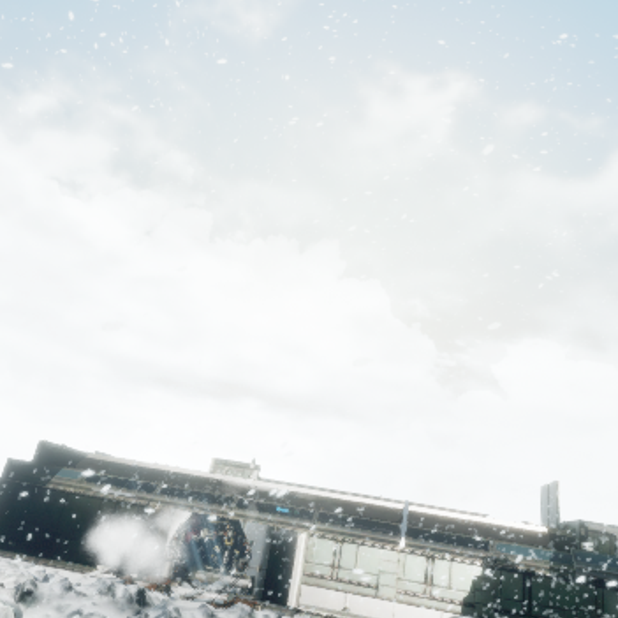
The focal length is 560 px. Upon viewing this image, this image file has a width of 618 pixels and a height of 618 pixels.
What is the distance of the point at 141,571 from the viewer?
910 inches

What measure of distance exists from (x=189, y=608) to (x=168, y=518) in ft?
13.5

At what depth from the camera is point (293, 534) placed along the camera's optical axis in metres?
23.3

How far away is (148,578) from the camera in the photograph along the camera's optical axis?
22.8m

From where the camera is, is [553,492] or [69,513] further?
[553,492]

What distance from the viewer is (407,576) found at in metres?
21.9

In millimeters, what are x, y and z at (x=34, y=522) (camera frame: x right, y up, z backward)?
(-11770, -9337, -24983)

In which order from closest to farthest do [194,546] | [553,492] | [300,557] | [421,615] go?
[421,615] < [300,557] < [553,492] < [194,546]

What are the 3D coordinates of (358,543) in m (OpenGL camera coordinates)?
(2.01, -9.44, -22.62)

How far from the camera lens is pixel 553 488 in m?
28.1

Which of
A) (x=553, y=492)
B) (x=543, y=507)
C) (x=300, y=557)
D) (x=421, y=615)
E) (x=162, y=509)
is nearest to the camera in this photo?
(x=421, y=615)

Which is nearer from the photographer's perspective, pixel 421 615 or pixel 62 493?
pixel 421 615

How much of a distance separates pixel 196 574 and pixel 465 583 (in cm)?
1429

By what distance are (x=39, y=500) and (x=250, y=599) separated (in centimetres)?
1038

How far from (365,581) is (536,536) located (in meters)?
7.80

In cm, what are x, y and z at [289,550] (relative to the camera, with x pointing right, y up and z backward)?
(-72, -987, -2307)

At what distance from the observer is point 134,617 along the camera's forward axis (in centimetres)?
1866

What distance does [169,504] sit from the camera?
24.8 metres

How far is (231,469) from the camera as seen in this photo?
3028 centimetres

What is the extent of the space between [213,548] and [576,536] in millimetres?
17668

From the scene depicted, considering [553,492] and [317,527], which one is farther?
[553,492]

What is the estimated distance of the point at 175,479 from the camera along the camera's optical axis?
89.1 feet

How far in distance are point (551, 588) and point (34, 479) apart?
2220cm
